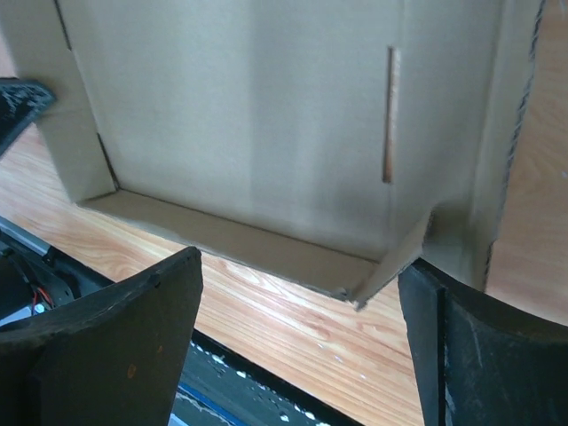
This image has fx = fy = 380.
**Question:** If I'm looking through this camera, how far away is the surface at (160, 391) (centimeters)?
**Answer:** around 11.3 centimeters

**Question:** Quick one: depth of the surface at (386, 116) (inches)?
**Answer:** around 5.4 inches

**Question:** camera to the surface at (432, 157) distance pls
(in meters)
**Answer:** around 0.134 meters

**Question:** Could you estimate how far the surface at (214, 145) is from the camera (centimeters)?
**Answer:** around 19.7 centimeters

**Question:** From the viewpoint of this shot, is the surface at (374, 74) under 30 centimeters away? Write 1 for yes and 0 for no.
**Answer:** 1

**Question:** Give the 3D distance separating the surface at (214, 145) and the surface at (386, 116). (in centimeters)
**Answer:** around 9.3 centimeters

